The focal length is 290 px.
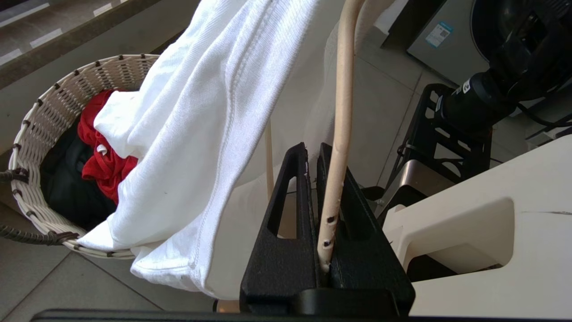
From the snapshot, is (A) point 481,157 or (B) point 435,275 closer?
(B) point 435,275

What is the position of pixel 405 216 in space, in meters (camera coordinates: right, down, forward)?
(0.152, 0.065, 0.366)

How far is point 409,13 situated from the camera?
1.433 meters

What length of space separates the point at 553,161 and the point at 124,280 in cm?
79.2

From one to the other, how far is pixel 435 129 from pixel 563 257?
37.5cm

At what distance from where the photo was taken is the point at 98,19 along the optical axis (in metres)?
0.657

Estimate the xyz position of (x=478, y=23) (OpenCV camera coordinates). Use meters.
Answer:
(0.737, -0.542, 1.096)

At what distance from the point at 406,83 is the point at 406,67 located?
104mm

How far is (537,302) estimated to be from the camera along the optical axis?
164 mm

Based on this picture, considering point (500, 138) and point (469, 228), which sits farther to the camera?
point (500, 138)

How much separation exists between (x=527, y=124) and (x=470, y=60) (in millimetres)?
474

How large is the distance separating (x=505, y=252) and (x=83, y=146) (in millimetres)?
607

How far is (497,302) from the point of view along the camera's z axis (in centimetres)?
18.7

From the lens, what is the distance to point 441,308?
228 mm

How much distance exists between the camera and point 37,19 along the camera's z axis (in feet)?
1.999

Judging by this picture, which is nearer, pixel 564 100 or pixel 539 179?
pixel 539 179

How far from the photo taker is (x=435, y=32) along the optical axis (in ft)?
4.016

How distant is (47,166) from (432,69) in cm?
149.9

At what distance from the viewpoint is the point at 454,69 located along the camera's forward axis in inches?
50.78

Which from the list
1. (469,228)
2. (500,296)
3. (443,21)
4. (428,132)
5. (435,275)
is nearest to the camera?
(500,296)

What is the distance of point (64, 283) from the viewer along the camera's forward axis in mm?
644

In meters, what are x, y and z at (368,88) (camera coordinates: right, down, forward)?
(0.344, -0.323, 1.211)

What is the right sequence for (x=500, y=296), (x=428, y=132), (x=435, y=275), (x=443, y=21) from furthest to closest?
(x=443, y=21)
(x=428, y=132)
(x=435, y=275)
(x=500, y=296)
